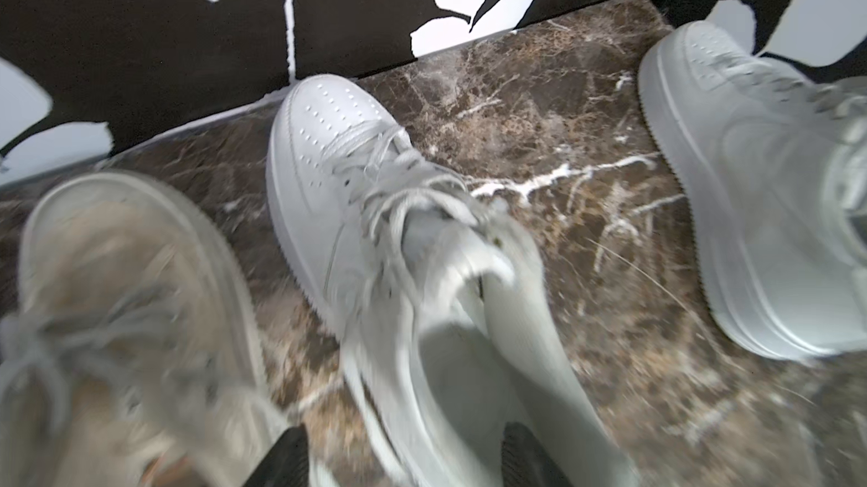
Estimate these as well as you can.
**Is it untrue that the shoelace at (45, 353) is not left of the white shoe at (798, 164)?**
yes

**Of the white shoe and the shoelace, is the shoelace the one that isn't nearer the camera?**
no

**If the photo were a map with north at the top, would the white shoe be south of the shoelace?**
no

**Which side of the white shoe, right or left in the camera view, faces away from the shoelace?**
right

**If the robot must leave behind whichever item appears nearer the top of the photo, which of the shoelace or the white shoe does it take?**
the shoelace

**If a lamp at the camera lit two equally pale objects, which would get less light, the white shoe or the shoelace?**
the white shoe

